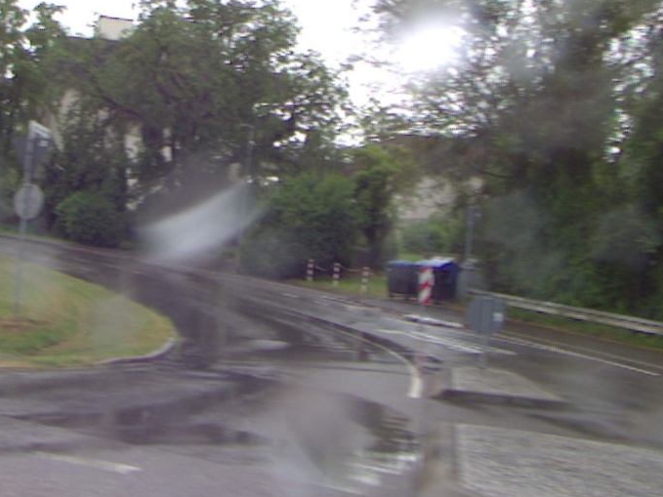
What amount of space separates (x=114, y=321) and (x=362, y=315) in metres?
10.3

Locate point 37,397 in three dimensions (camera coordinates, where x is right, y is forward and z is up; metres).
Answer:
(-2.86, 9.08, -1.41)

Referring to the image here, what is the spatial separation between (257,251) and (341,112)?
1406 centimetres

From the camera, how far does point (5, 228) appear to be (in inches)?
2206

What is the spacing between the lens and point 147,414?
9007 mm

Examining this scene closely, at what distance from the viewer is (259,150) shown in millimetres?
50404

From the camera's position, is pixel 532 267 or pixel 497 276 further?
pixel 497 276

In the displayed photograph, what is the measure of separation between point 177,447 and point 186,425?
97cm

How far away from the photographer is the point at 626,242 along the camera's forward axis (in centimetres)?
2894

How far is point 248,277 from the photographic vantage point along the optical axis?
133 ft

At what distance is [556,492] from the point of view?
272 inches

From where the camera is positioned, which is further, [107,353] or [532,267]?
[532,267]

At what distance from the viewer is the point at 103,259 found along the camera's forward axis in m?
47.9

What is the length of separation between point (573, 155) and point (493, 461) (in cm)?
2474

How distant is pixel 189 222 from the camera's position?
4829cm

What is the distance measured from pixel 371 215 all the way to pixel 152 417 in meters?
35.4

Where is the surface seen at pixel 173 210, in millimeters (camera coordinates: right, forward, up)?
(-7951, 47944, 1847)

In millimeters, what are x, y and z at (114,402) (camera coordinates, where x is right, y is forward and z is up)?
(-2178, 9465, -1493)

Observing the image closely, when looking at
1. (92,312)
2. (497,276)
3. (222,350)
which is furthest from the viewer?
(497,276)

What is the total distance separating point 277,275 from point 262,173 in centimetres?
1975

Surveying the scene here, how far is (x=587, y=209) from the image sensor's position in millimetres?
29486

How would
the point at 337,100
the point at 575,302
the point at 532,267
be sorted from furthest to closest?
1. the point at 337,100
2. the point at 532,267
3. the point at 575,302

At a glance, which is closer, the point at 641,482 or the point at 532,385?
the point at 641,482
